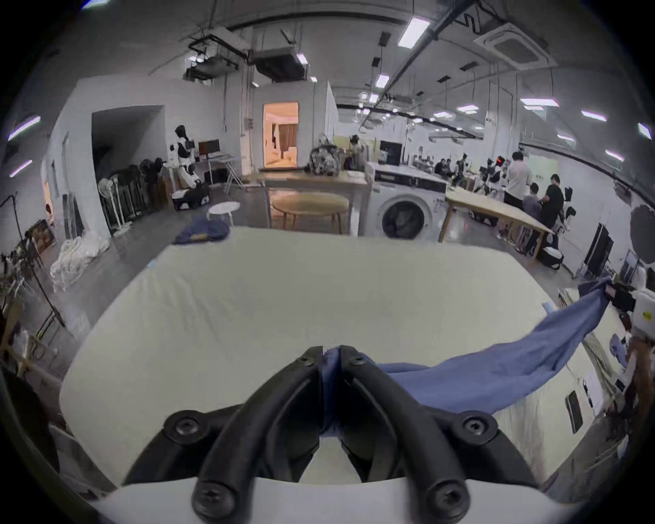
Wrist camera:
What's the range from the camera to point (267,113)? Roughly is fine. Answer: Approximately 4.93 metres.
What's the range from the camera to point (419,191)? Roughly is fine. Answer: Approximately 1.25 metres.
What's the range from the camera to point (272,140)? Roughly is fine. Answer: Approximately 5.45 metres.
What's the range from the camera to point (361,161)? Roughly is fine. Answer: Approximately 5.21 metres.
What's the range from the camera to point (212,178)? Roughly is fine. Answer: Approximately 4.18 metres.
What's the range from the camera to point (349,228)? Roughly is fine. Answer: Approximately 1.83 metres.
